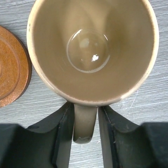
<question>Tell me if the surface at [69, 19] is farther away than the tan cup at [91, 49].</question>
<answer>Nope.</answer>
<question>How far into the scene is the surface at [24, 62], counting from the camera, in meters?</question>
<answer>0.174</answer>
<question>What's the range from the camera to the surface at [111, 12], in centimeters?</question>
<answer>12.5</answer>
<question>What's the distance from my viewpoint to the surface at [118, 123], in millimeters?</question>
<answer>79</answer>
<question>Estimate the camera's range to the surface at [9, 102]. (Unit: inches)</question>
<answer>7.2</answer>
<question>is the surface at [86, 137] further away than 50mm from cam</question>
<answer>Yep.</answer>
